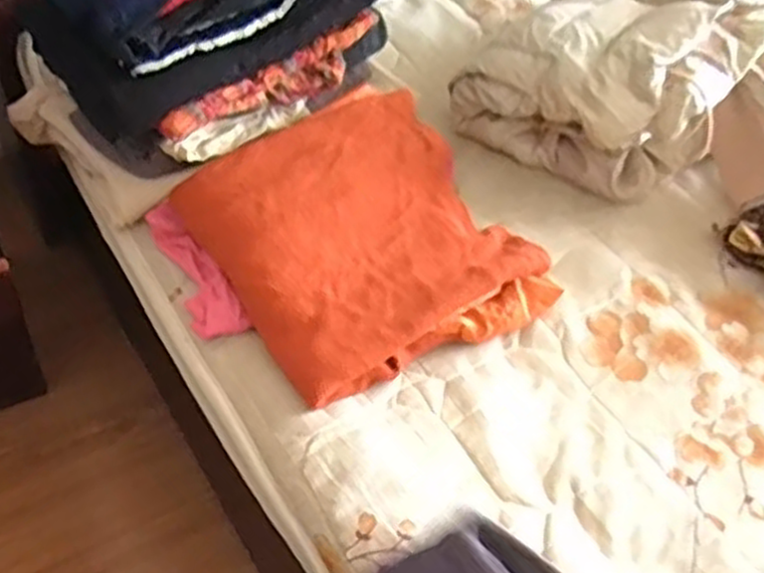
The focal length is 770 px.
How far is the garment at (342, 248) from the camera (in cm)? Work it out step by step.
Edges: (329, 106), (489, 340)
Actual size ~ 28.6 cm
Size in pixels = sqrt((489 - 329)**2 + (340 - 106)**2) = 283 px
Depth = focal length * actual size / size in pixels = 770 * 28.6 / 283 = 77.8 cm
